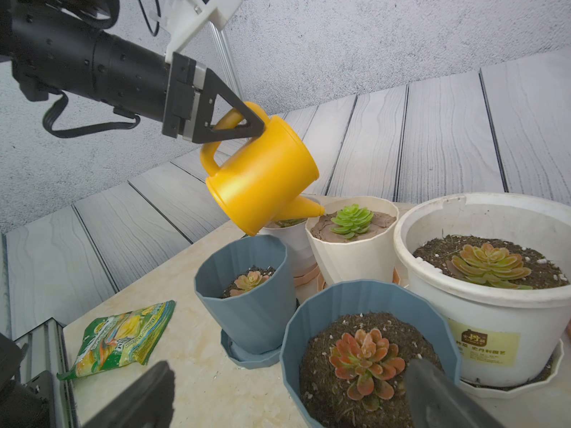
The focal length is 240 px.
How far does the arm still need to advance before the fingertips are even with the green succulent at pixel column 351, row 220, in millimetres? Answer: About 243 mm.
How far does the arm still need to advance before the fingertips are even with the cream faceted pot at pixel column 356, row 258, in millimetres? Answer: About 198 mm.
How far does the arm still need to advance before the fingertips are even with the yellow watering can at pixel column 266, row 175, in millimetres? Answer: About 208 mm.
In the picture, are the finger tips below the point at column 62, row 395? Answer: No.
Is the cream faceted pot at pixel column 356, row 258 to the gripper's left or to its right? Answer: Right.
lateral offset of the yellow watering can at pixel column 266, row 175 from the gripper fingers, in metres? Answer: 0.032 m to the left.
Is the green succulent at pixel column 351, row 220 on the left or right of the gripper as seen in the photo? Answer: Right.
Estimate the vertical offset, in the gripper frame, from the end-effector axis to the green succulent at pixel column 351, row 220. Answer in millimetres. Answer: 56 mm down.
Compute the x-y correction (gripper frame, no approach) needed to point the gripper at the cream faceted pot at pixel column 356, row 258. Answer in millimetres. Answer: 79 mm to the right and 85 mm down.
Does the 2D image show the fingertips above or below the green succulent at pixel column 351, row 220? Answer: Below.
